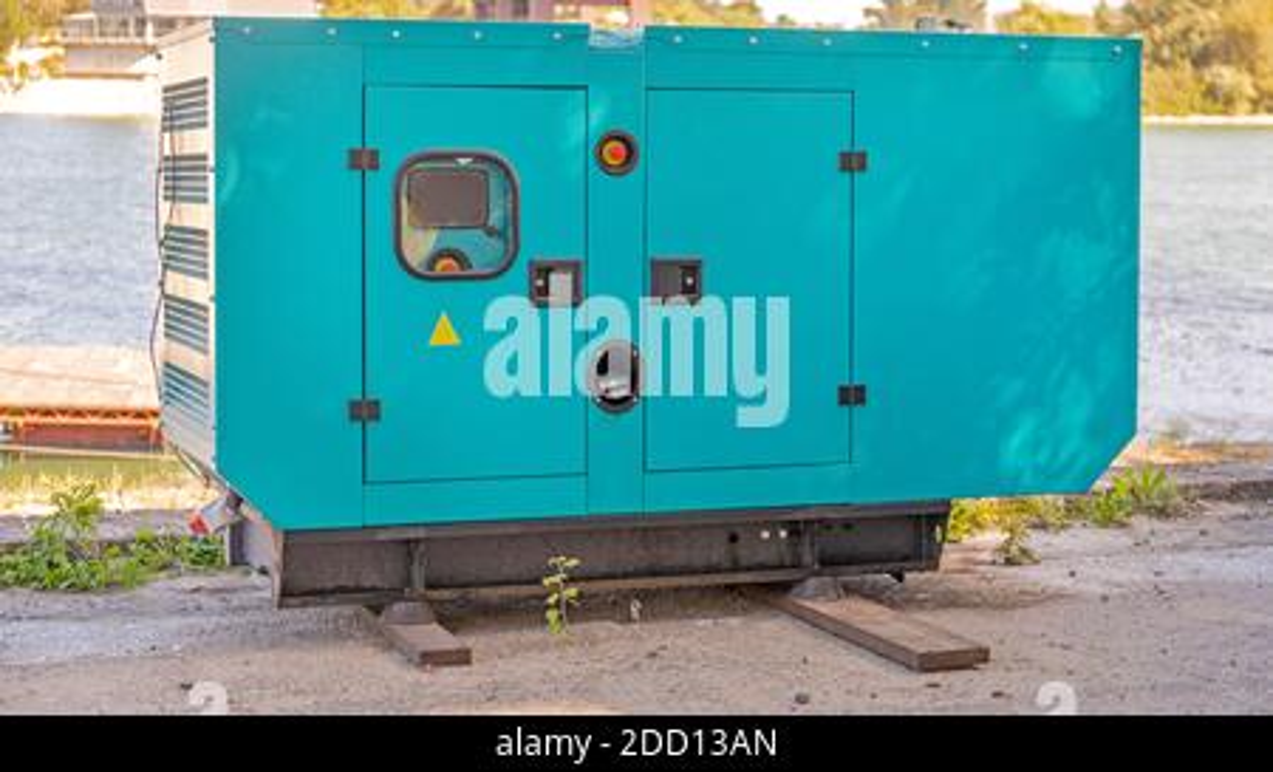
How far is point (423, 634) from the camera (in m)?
7.963
